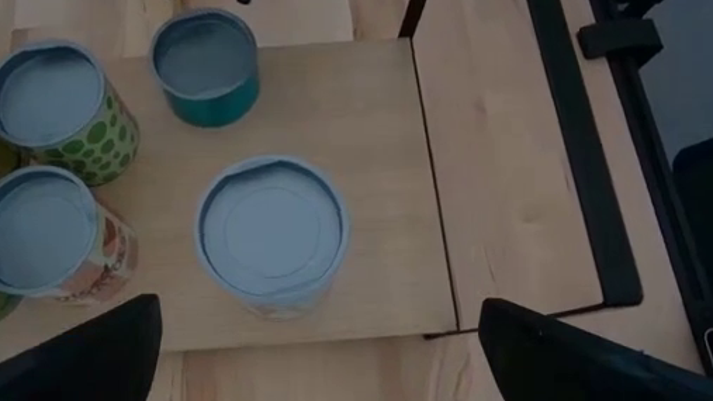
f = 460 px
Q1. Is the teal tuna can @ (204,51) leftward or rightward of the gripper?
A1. left

